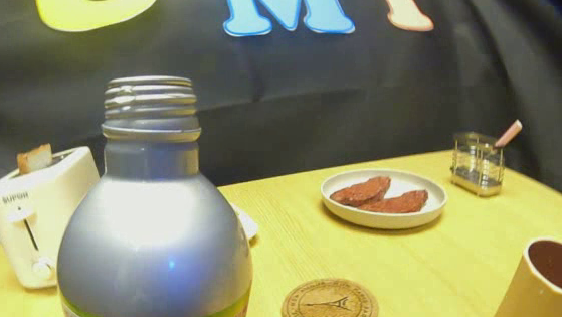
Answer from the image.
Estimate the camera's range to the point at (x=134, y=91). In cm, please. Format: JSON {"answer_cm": 8.2}
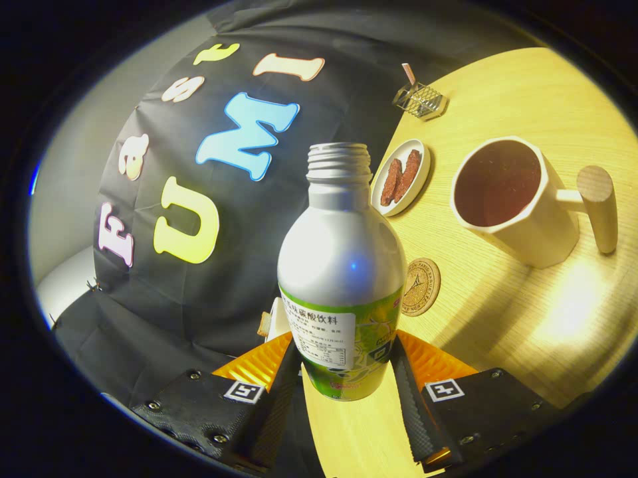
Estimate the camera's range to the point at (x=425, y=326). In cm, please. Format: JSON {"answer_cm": 26.3}
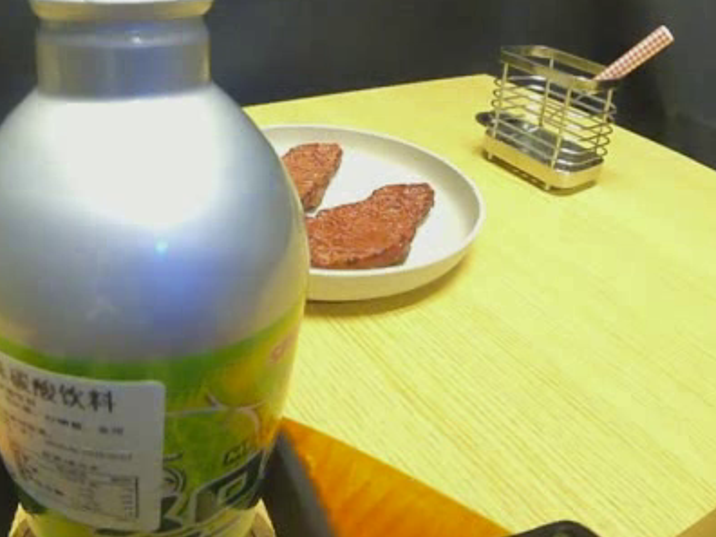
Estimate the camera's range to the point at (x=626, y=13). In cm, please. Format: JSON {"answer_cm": 88.2}
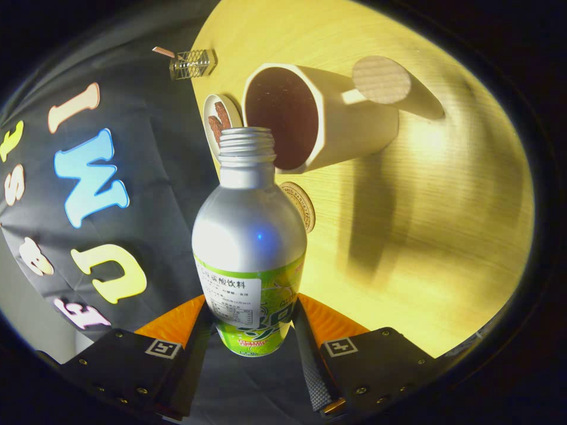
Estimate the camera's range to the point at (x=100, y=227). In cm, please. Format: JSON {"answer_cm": 47.3}
